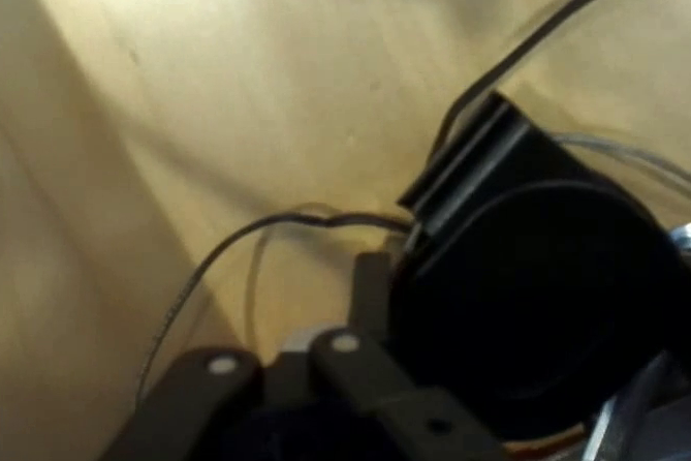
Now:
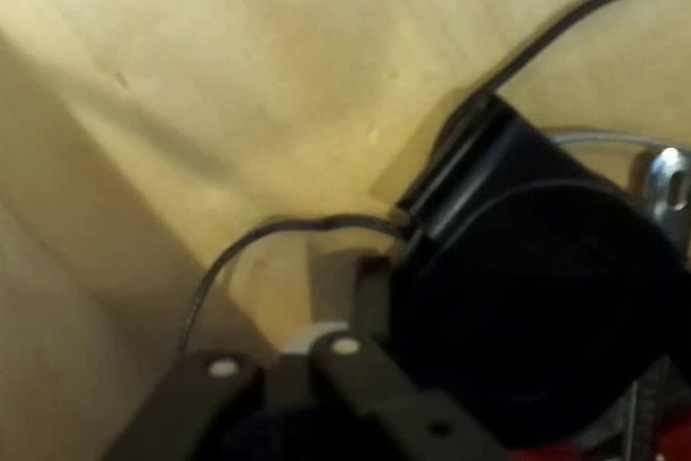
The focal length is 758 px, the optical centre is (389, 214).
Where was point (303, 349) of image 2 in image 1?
on the gripper
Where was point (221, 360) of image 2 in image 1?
on the gripper
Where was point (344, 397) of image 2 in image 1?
on the gripper
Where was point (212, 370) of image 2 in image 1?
on the gripper
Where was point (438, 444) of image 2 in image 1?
on the gripper
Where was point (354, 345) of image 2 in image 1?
on the gripper
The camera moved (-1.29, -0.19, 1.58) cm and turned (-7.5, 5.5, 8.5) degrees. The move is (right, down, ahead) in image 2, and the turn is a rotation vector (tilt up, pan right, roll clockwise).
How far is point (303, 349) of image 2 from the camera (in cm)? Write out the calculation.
In image 1: it moves with the camera, so can't triangulate
Depth by eye ≈ 13.3 cm
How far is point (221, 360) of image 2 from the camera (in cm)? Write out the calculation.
In image 1: it moves with the camera, so can't triangulate
Depth by eye ≈ 11.5 cm
